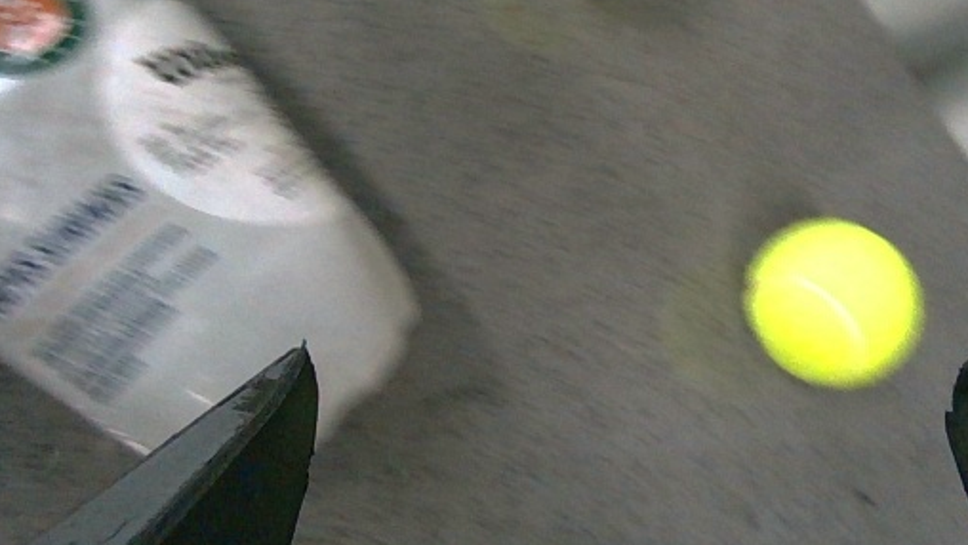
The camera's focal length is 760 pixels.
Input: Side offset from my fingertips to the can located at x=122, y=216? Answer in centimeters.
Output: 10.5 centimeters to the left
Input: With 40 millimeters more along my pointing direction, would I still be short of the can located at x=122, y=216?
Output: yes
